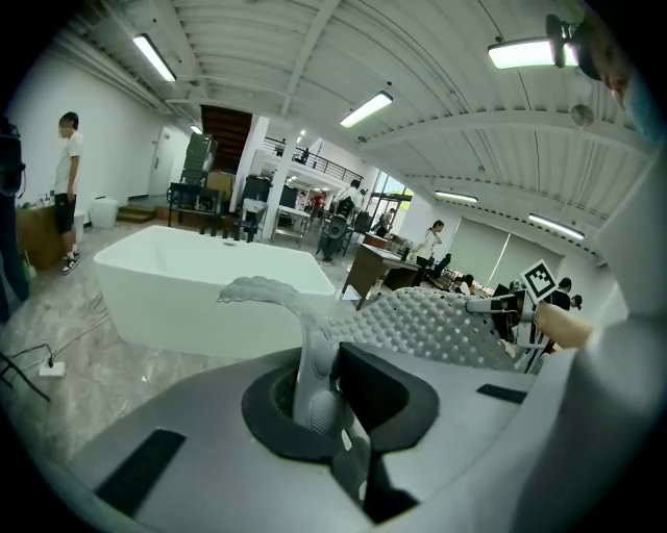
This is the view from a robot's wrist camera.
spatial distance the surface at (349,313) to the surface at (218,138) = 5.09 meters.
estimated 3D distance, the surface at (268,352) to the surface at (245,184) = 3.49 meters.
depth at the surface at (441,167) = 2.77 meters.
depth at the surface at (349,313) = 1.79 meters.
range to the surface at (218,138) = 2.83 meters.
